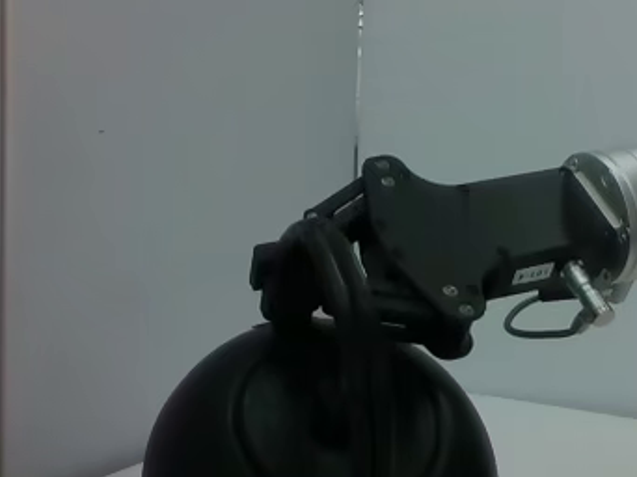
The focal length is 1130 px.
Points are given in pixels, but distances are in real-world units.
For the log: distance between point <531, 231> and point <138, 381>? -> 0.365 m
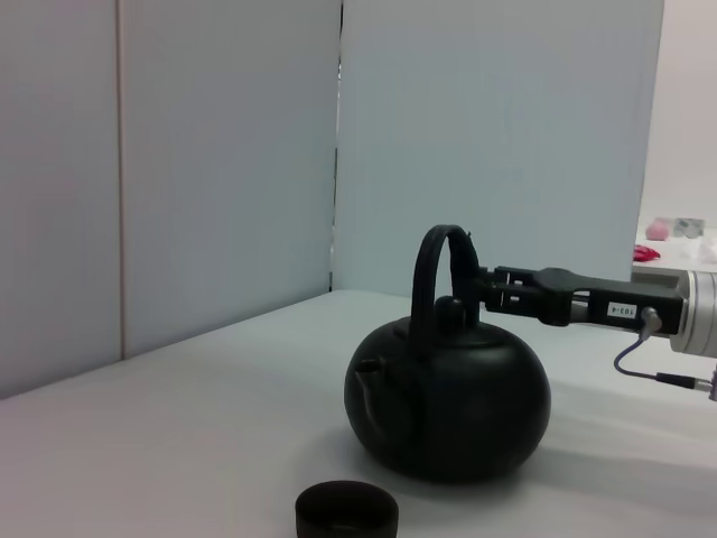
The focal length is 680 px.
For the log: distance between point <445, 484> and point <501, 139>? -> 0.562 m
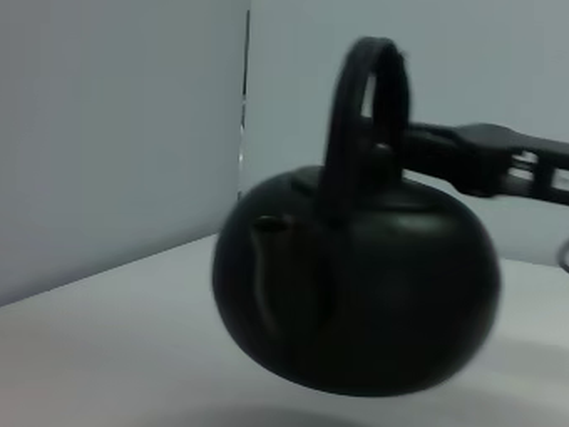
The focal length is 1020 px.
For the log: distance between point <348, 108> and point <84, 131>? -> 0.408 m
